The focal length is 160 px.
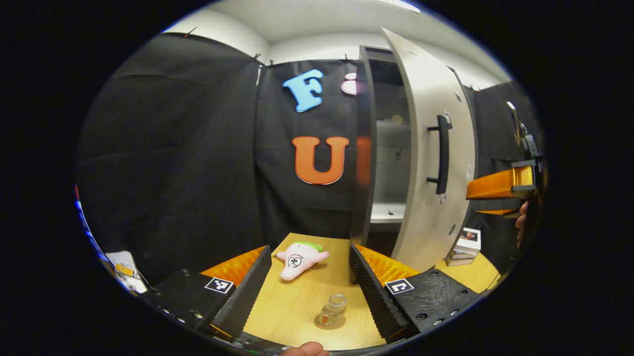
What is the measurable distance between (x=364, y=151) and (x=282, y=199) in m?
0.61

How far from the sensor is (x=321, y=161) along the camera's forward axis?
0.84 meters

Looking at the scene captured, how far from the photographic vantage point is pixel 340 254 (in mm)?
681

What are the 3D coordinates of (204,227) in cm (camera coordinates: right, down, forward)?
(-53.8, 26.4, 60.2)

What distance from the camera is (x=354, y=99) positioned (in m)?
0.78

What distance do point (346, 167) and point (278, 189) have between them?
0.40 metres

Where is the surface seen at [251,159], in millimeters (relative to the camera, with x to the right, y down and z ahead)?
(-358, -129, 835)

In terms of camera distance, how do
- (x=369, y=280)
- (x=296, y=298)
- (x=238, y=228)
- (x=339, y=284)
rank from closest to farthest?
(x=369, y=280) → (x=296, y=298) → (x=339, y=284) → (x=238, y=228)

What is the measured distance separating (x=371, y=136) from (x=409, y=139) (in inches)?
14.89

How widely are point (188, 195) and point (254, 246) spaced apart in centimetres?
54.8

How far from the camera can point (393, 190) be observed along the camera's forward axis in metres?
0.63

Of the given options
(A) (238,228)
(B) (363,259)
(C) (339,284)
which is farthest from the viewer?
(A) (238,228)

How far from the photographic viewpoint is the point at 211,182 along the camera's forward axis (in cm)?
64.1

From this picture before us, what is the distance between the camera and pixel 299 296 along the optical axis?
0.40 m

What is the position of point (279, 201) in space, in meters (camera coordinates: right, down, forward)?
(-0.216, 0.148, 0.916)

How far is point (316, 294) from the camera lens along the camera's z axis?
0.41 meters

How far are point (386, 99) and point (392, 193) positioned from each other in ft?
1.58

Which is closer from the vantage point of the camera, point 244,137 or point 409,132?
point 409,132

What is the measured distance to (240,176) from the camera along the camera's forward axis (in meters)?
0.78

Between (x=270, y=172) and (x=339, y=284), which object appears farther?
(x=270, y=172)

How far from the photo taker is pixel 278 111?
0.83 metres

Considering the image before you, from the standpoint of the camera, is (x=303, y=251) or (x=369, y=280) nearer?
(x=369, y=280)

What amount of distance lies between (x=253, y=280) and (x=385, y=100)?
77.5 centimetres
